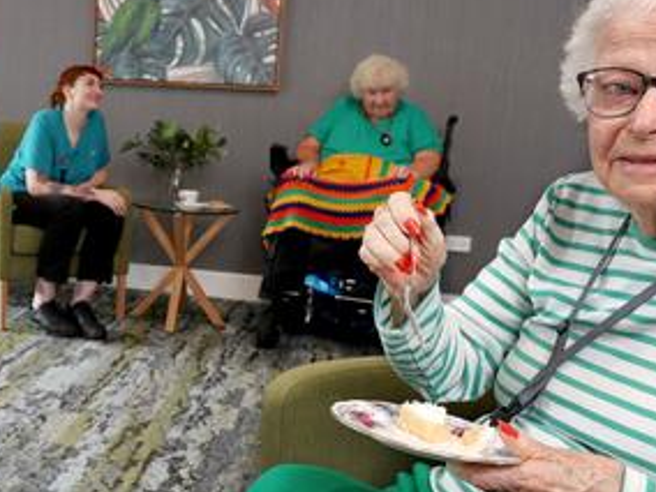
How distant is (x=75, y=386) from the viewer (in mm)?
3121

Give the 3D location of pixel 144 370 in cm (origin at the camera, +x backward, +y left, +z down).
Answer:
(-343, 70, 47)

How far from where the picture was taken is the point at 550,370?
1.17 meters

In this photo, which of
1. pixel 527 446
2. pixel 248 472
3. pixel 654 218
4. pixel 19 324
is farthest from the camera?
pixel 19 324

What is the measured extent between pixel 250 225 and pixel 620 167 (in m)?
3.86

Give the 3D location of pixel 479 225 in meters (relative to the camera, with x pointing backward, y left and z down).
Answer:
(-4.92, -0.74, -0.10)

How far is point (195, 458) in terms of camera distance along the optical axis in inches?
101

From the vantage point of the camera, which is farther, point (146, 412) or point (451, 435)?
point (146, 412)

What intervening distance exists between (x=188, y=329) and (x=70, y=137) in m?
1.02

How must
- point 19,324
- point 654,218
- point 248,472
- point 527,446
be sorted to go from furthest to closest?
point 19,324
point 248,472
point 654,218
point 527,446

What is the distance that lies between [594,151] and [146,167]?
3953mm

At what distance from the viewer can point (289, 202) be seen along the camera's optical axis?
398 cm

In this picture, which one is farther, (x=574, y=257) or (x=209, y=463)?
(x=209, y=463)

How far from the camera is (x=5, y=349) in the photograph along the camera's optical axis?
11.4 ft

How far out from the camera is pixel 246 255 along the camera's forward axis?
4953mm

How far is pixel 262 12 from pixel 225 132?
24.6 inches

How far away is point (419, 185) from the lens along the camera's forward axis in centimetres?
389

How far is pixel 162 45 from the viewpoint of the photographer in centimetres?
481

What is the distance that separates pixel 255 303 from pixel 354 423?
3.93 meters

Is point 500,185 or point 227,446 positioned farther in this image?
point 500,185

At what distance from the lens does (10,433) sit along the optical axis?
2.61m

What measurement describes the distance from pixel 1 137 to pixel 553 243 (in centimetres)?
374

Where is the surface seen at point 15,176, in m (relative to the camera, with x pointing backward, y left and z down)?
(-3.98, 1.40, -0.32)
